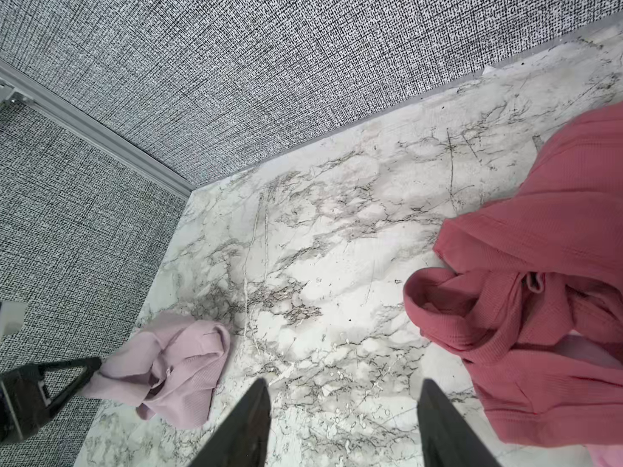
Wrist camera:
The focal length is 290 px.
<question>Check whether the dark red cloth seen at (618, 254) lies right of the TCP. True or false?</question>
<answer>true</answer>
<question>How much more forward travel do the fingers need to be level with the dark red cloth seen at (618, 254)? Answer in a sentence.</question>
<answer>The approach-axis offset between the TCP and the dark red cloth seen at (618, 254) is 87 millimeters.</answer>
